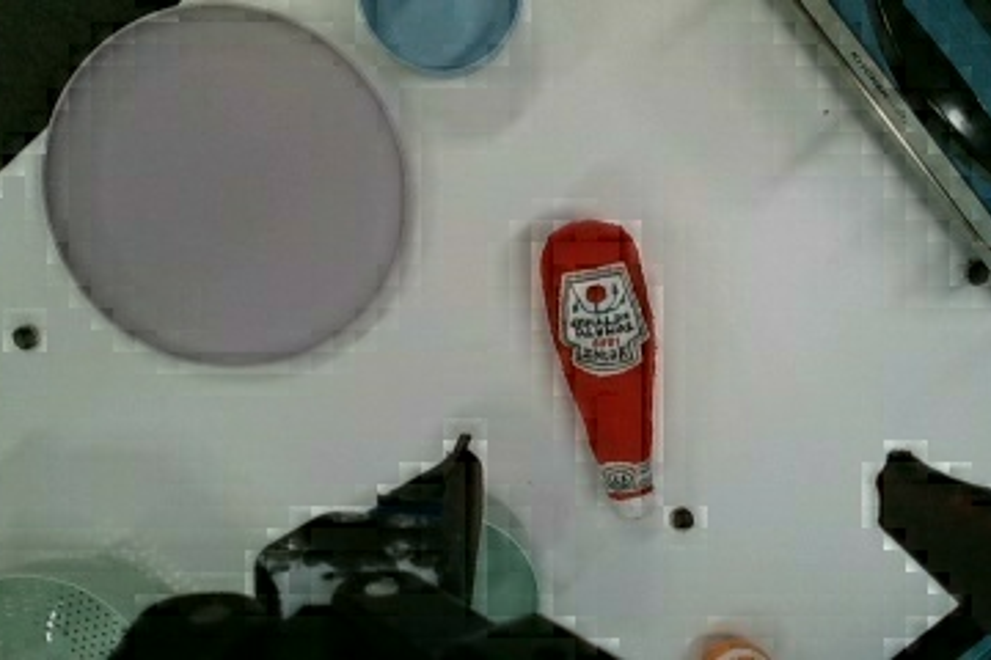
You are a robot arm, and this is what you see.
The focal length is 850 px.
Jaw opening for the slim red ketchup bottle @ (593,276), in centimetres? approximately 5.9 centimetres
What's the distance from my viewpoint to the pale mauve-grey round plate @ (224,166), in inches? approximately 21.2 inches
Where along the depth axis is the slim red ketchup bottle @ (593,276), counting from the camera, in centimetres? approximately 55.4 centimetres
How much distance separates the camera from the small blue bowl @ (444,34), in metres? approximately 0.530 metres
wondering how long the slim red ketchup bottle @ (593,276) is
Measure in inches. approximately 8.2 inches
